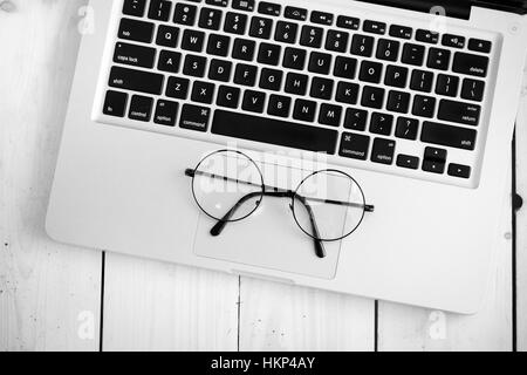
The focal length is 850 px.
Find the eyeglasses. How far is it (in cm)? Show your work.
Position in the image: (248, 190)
Endpoints: (185, 174), (372, 211)
Apparent span = √((372 - 185)² + (211 - 174)²) = 191 px
Physical span ≈ 14.2 cm
Depth = focal length × physical span / apparent span = 850 × 14.2 / 191 = 63.2 cm
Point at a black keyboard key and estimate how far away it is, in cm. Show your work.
Position in the image: (274, 131)
Endpoints: (213, 121), (335, 142)
Apparent span = √((335 - 213)² + (142 - 121)²) = 124 px
Physical span ≈ 9.1 cm
Depth = focal length × physical span / apparent span = 850 × 9.1 / 124 = 62.4 cm
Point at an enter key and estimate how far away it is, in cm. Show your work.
Position in the image: (459, 113)
Endpoints: (439, 109), (479, 116)
Apparent span = √((479 - 439)² + (116 - 109)²) = 41 px
Physical span ≈ 2.9 cm
Depth = focal length × physical span / apparent span = 850 × 2.9 / 41 = 60.1 cm
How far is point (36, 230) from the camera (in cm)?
67.0
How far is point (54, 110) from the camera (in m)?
0.674
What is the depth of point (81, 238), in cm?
63.1
